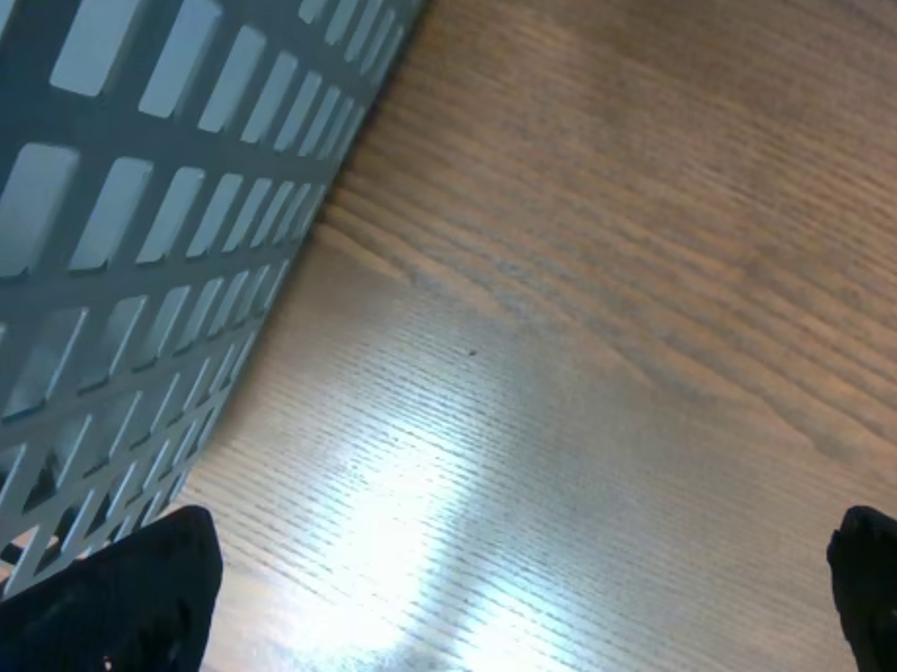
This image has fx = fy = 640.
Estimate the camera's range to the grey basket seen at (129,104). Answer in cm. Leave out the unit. 12.4
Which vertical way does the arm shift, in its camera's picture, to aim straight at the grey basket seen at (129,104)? up
